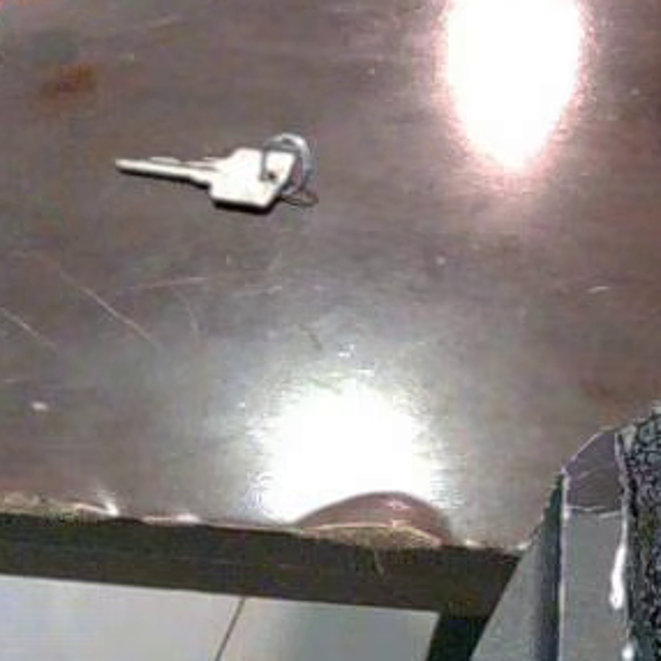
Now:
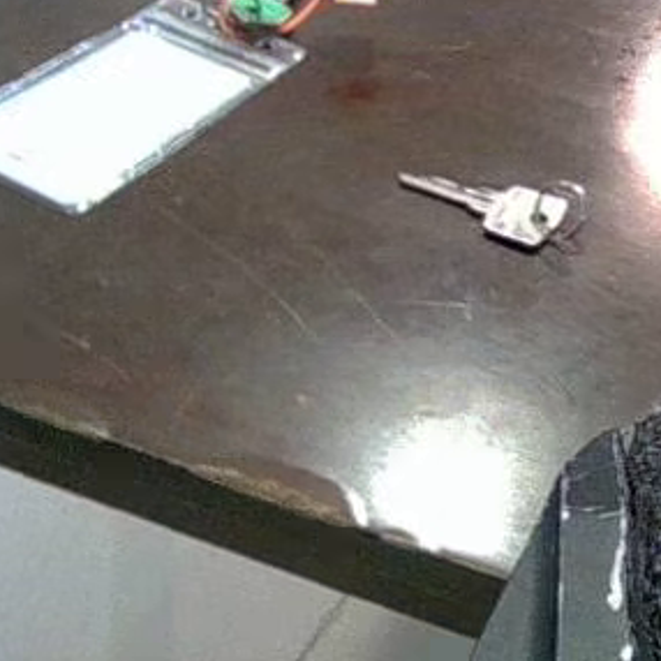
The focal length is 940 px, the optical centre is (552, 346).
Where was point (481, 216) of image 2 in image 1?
[208, 186]
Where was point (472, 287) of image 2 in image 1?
[208, 258]
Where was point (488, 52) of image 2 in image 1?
[197, 19]
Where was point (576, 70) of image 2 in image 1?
[291, 23]
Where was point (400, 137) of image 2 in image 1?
[113, 123]
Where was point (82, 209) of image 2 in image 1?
out of view
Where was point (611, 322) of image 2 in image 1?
[353, 263]
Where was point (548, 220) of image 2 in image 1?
[277, 177]
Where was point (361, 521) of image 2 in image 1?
[117, 510]
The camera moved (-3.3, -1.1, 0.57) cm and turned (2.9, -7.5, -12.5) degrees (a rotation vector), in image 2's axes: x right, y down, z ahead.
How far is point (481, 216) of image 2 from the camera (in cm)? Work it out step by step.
In image 1: (208, 186)
Lens distortion: small
Corrected for the turn = (208, 186) rotated by (-2.9, 7.5, 12.5) degrees = (379, 185)
Disparity in x = 379 - 481 = -102 px
Pixels from centre = 379 - 552 = -173 px
Depth = (focal length * move right - pixels from centre * move ahead) / disparity = (940 * (-3.3) - (-173) * 0.57) / (-102) = (-3102 - (-98.61)) / (-102) = -3003.39 / (-102) = 29.4 cm
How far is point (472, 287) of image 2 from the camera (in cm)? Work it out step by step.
In image 1: (208, 258)
Lens distortion: small
Corrected for the turn = (208, 258) rotated by (-2.9, 7.5, 12.5) degrees = (363, 252)
Disparity in x = 363 - 472 = -109 px
Pixels from centre = 363 - 552 = -189 px
Depth = (focal length * move right - pixels from centre * move ahead) / disparity = (940 * (-3.3) - (-189) * 0.57) / (-109) = (-3102 - (-107.73)) / (-109) = -2994.27 / (-109) = 27.5 cm
